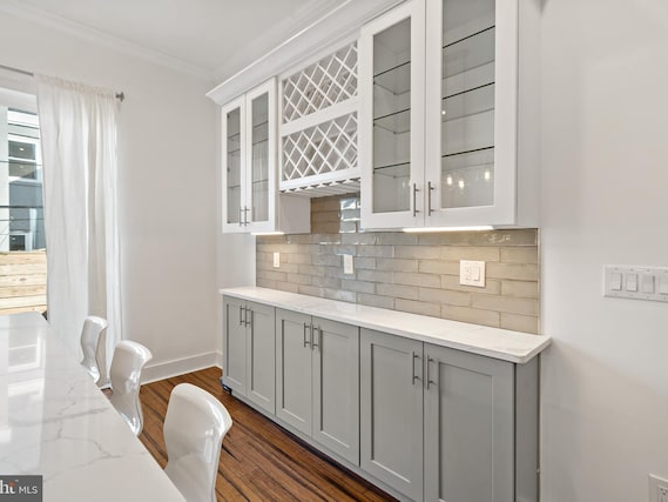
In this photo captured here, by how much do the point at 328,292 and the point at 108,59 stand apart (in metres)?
2.64

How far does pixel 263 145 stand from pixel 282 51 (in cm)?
65

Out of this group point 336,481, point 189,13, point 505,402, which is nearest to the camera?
point 505,402

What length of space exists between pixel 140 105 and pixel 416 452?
3389 mm

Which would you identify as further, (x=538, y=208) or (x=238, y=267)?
(x=238, y=267)

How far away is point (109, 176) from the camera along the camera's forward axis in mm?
3062

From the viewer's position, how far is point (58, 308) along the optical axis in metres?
2.84

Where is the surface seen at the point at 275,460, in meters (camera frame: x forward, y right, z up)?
(2.21, -0.34, -1.23)

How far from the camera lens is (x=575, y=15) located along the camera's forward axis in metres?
1.56

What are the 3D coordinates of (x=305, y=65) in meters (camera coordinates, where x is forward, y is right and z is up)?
(2.38, -0.18, 1.17)

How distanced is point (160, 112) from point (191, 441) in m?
3.17

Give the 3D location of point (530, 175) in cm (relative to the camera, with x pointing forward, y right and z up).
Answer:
(159, 83, 32)

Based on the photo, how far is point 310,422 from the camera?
225 cm

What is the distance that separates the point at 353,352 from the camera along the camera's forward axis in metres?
1.99

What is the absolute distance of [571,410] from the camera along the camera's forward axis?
62.6 inches

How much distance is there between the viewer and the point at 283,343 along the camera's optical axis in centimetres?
246

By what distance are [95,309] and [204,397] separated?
7.95ft

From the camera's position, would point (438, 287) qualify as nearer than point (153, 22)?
Yes

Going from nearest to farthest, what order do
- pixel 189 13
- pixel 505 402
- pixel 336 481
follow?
pixel 505 402 < pixel 336 481 < pixel 189 13

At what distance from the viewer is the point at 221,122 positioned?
11.4 feet

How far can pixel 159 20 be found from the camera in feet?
9.35

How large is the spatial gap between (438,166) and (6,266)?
3185mm

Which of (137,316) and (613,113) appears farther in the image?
(137,316)
